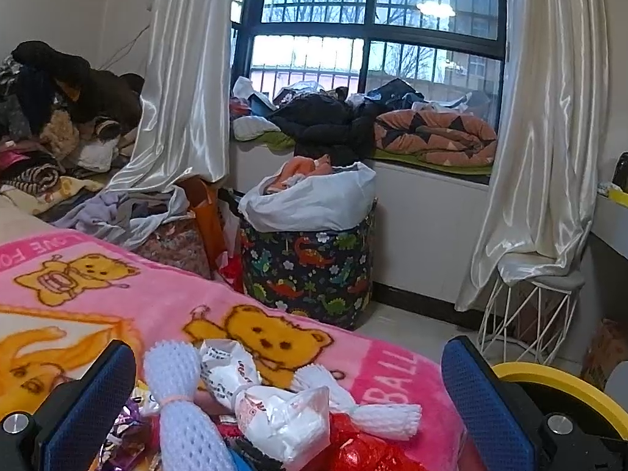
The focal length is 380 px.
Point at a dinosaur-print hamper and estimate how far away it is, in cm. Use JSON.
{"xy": [316, 275], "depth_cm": 131.2}
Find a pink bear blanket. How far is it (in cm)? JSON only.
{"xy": [11, 335], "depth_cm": 39.5}
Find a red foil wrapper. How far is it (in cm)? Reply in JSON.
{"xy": [360, 457], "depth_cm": 26.8}
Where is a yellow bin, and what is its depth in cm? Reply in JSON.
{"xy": [553, 390], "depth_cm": 39.4}
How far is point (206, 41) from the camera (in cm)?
165.7
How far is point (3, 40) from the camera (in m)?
1.522
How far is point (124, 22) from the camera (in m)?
2.037
